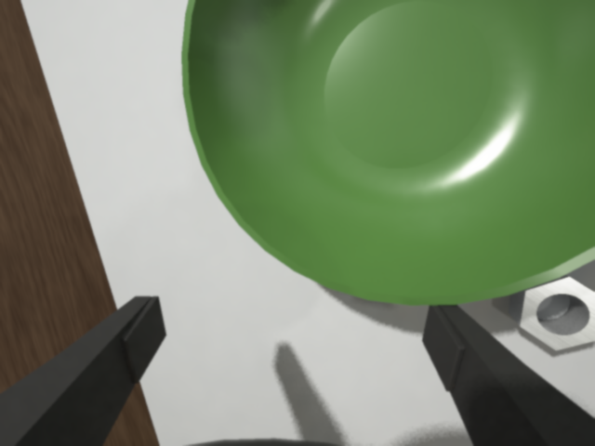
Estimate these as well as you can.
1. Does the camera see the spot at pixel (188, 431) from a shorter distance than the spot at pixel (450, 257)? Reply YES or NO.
NO.
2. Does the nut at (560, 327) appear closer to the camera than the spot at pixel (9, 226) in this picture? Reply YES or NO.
YES.
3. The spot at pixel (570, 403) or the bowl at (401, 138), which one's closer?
spot at pixel (570, 403)
